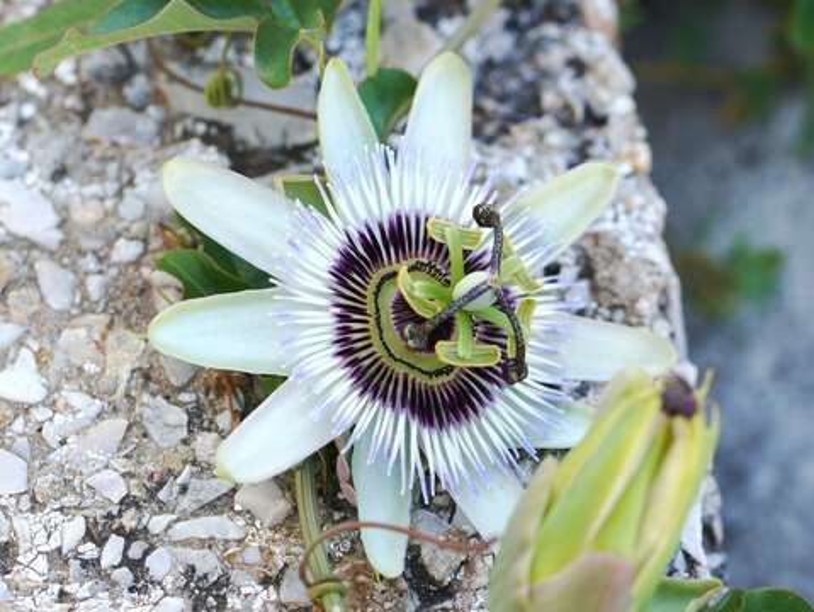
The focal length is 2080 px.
The real-world length of the pebble at (206, 529) comes to approximately 1.2 cm.
Measured across, the passion flower comes to 8.0 cm.
